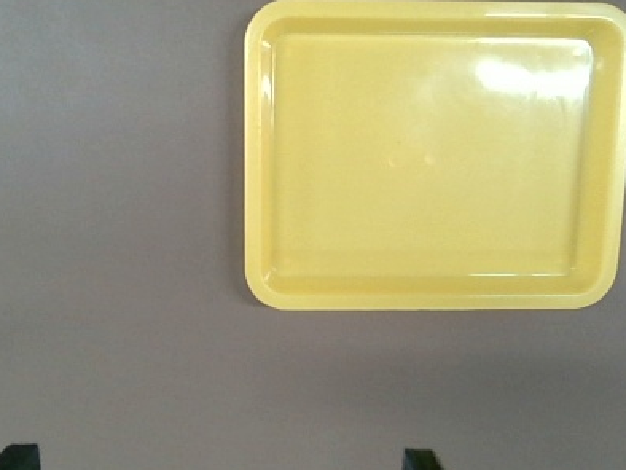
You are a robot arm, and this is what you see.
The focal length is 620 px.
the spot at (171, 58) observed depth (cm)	53.4
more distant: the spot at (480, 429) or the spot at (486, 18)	spot at (480, 429)
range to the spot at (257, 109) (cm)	51.8
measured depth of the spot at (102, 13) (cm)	52.2
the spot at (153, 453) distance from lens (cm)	59.1
